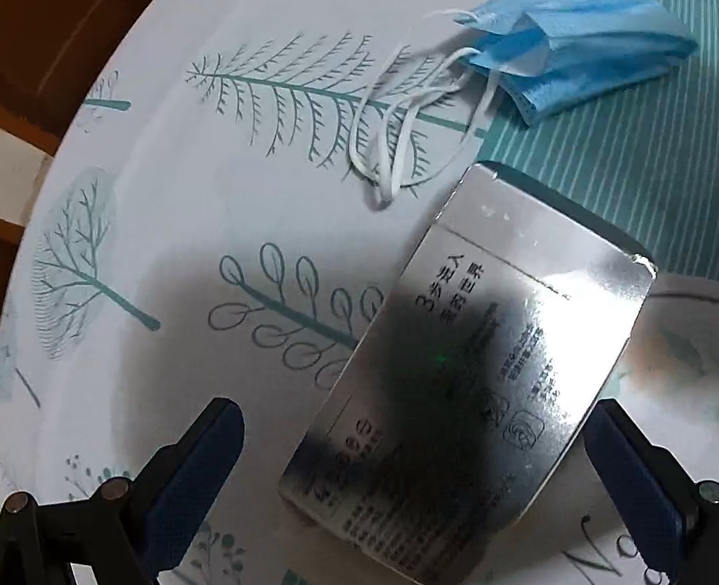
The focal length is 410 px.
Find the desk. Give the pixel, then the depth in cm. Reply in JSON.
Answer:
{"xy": [158, 170], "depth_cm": 16.5}

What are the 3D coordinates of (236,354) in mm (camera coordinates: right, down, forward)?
(-44, 22, 140)

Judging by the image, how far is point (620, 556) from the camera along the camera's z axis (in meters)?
0.093

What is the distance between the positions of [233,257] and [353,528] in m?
0.100

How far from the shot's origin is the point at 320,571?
0.105 metres

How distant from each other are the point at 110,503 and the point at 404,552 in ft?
0.247

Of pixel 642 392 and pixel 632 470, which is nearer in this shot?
pixel 632 470

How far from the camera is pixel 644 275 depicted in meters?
0.089

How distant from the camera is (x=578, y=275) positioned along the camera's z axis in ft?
0.306

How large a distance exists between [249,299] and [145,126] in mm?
114

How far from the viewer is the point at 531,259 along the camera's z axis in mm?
97

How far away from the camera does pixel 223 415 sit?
101mm

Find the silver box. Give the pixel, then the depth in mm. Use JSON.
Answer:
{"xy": [467, 389], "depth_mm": 97}

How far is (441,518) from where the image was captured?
0.308 feet

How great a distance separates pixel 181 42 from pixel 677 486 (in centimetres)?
27.0

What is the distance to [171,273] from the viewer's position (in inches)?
6.02

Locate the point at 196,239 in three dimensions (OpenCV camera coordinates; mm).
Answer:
(-65, -20, 152)

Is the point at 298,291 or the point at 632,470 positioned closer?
the point at 632,470

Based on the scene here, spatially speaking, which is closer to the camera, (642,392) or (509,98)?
(642,392)
